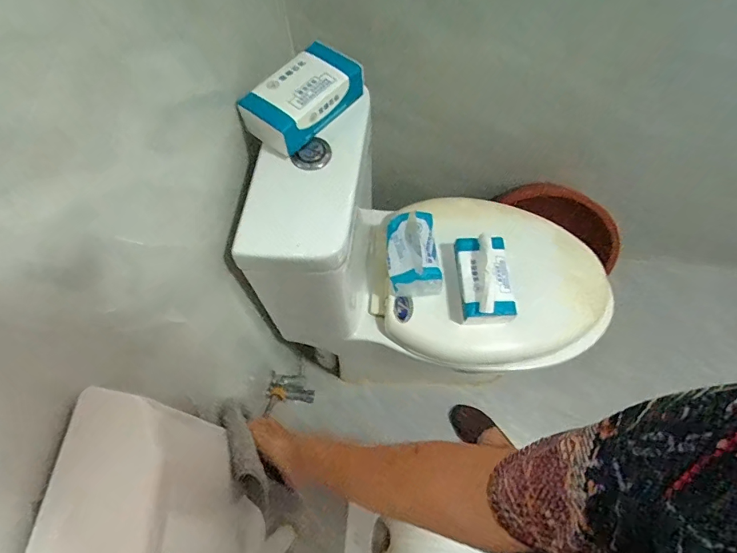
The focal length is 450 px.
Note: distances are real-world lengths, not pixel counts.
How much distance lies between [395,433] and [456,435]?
16.2 centimetres

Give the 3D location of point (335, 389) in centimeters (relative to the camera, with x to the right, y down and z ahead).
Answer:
(-9.0, 30.7, 120.7)

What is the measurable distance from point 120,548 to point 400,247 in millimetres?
620

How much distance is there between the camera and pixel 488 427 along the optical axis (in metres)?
1.141

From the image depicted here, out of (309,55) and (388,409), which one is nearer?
(309,55)

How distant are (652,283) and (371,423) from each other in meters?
0.923

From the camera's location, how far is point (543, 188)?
1.096m

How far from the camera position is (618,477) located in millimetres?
219

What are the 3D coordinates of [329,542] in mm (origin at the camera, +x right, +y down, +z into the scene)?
(-93, 633, 1062)

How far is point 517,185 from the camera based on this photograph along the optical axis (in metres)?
1.137

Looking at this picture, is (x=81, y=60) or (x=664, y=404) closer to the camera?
(x=664, y=404)

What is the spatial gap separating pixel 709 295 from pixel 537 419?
2.092 ft

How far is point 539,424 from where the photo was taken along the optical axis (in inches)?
45.37

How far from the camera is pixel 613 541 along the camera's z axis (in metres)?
0.214

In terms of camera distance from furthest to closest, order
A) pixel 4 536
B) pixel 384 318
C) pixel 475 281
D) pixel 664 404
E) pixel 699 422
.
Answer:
pixel 384 318
pixel 475 281
pixel 4 536
pixel 664 404
pixel 699 422

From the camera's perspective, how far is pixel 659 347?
1210 millimetres

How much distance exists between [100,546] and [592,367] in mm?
1268

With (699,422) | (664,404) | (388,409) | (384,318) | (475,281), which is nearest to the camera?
(699,422)

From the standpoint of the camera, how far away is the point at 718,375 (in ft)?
3.845

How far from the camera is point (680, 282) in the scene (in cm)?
130.5

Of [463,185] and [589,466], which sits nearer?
[589,466]

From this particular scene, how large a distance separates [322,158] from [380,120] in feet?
1.669

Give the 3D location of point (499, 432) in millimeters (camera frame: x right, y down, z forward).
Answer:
(332, 397, 1133)
